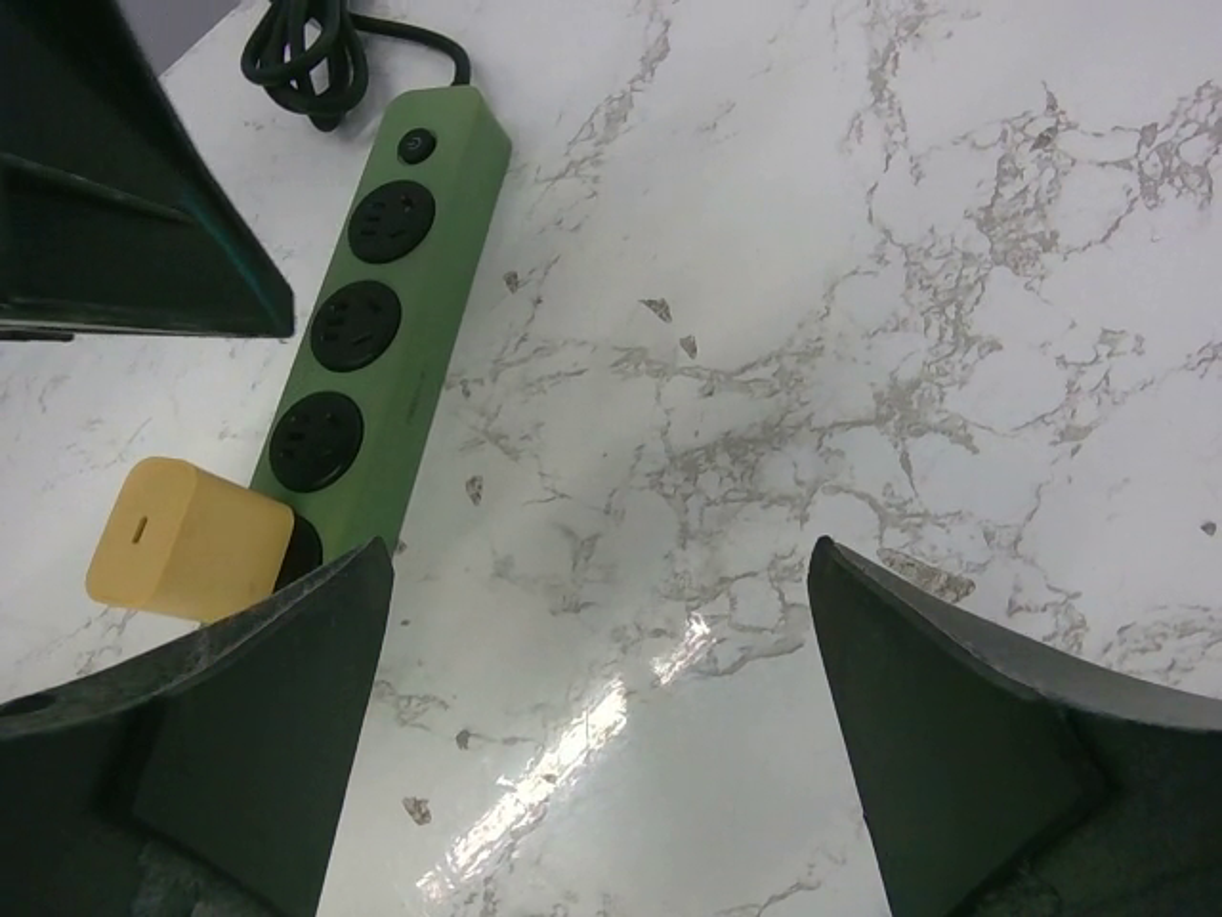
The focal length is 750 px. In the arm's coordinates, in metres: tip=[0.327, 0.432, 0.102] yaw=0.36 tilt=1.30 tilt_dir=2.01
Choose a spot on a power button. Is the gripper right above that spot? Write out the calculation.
Power button: pixel (417, 144)
Going straight down, the gripper lands at: (678, 642)
Error right in the image ≈ -0.087 m
Error up in the image ≈ 0.190 m
Image right, in the arm's axes = (cos(yaw), sin(yaw)) = (cos(0.36), sin(0.36)) = (0.936, 0.352)
Image up, in the arm's axes = (-sin(yaw), cos(yaw)) = (-0.352, 0.936)
Move = error right · image right + error up · image up = -0.087 · (0.936, 0.352) + 0.190 · (-0.352, 0.936) = (-0.148, 0.147) m
Target = tip + move = (0.327, 0.432) + (-0.148, 0.147) = (0.179, 0.579) m
Distance to move = √((-0.148)² + 0.147²) = 0.209 m
Lined up (within 0.02 m)? 0.209 ≥ 0.02, so no
